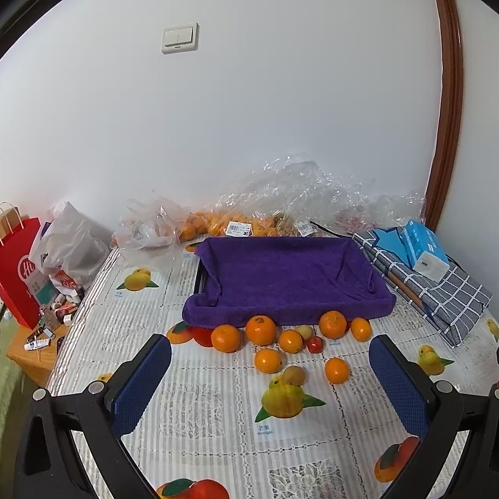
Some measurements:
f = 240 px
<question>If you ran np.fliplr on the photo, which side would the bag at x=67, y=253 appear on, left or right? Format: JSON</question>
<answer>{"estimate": "right"}</answer>
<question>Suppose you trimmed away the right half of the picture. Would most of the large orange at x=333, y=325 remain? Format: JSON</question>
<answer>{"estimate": "no"}</answer>
